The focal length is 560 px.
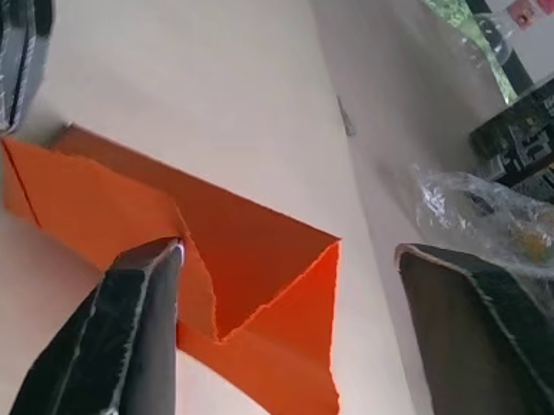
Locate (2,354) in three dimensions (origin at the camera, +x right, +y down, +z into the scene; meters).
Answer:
(-0.078, 0.042, 0.157)

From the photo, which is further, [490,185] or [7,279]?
[490,185]

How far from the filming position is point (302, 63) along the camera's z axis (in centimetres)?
38.9

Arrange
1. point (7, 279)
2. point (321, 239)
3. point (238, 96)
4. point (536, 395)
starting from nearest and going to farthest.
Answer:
point (536, 395), point (321, 239), point (7, 279), point (238, 96)

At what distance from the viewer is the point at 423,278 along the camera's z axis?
0.10 m

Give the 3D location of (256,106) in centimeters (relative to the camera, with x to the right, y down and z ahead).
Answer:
(-1.2, -5.8, 31.9)

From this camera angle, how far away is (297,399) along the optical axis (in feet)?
0.46

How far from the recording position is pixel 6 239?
0.18 meters

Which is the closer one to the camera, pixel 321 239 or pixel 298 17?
pixel 321 239

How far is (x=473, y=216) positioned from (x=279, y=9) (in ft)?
0.66

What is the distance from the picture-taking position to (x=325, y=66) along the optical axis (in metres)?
0.41

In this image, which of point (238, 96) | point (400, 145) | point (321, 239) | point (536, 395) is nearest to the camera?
point (536, 395)

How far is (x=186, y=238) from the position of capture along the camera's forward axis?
0.371 feet

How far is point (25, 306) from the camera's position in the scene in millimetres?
169

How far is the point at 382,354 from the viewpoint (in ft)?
0.91

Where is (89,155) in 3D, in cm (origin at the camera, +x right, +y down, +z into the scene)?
(-6.8, -1.9, 20.1)

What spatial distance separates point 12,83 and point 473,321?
13.6cm

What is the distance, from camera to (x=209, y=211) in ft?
0.46

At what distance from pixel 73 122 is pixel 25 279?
7.3 centimetres

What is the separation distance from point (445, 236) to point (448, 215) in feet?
0.04

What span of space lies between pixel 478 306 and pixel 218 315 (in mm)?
58

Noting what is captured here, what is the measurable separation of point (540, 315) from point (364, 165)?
0.993ft
